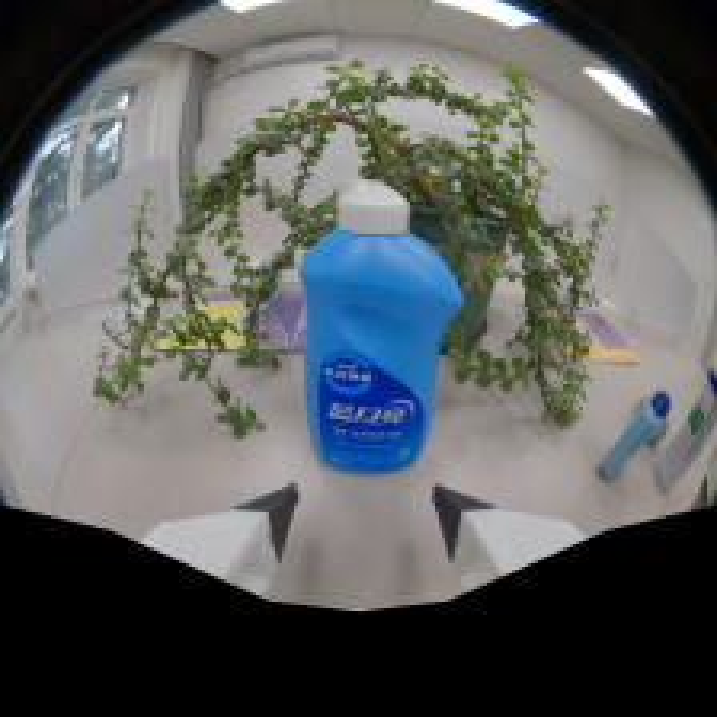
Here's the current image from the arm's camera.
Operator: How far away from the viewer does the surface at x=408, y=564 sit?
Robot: 14.7 cm
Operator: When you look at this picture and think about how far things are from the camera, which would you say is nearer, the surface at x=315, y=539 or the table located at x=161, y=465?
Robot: The surface at x=315, y=539
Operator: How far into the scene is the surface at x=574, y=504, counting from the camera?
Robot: 16.4 cm
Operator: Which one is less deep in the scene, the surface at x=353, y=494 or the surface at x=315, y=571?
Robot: The surface at x=315, y=571
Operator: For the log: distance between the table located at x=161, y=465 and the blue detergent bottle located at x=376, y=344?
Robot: 21.9 cm
